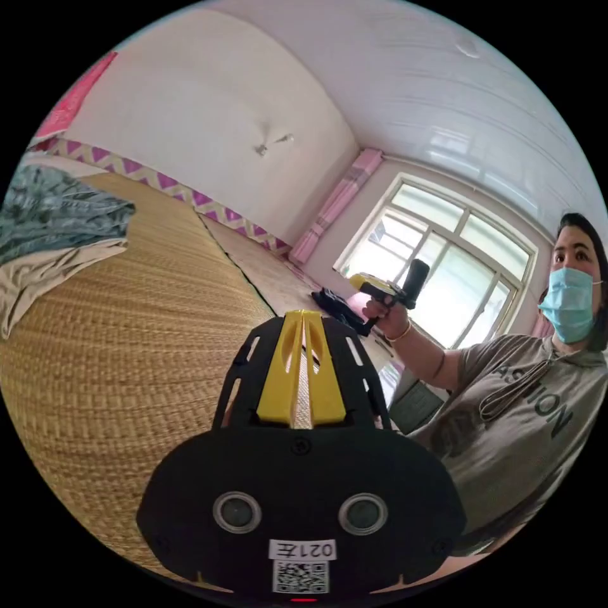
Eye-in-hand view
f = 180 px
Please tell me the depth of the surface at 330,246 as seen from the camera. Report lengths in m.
~2.604 m

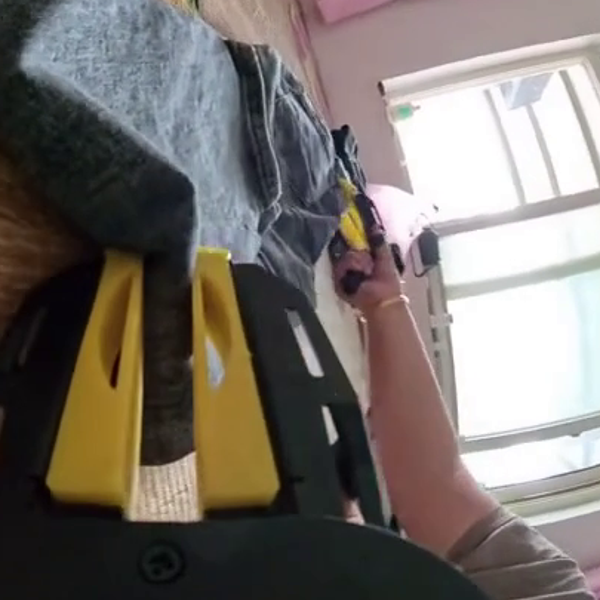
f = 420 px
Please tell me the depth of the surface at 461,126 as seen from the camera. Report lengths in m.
~2.165 m

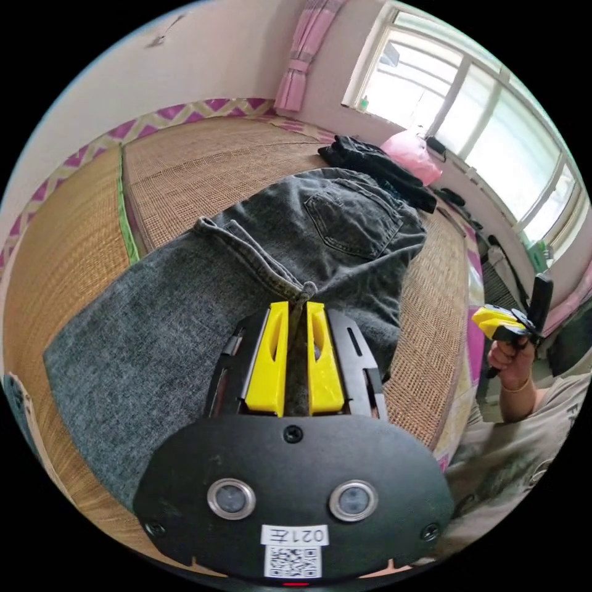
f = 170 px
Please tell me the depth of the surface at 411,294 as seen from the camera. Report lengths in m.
~0.325 m

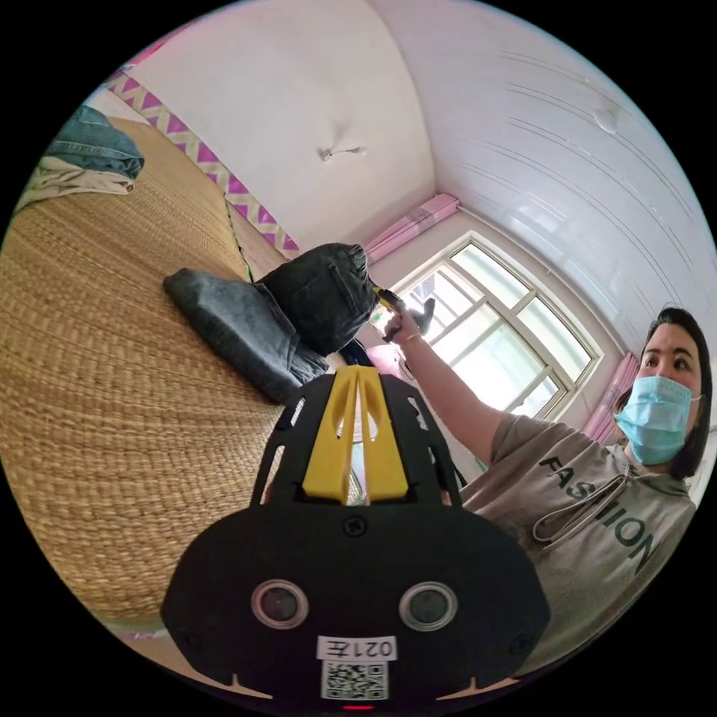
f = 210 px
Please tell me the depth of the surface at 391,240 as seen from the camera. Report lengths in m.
~2.435 m

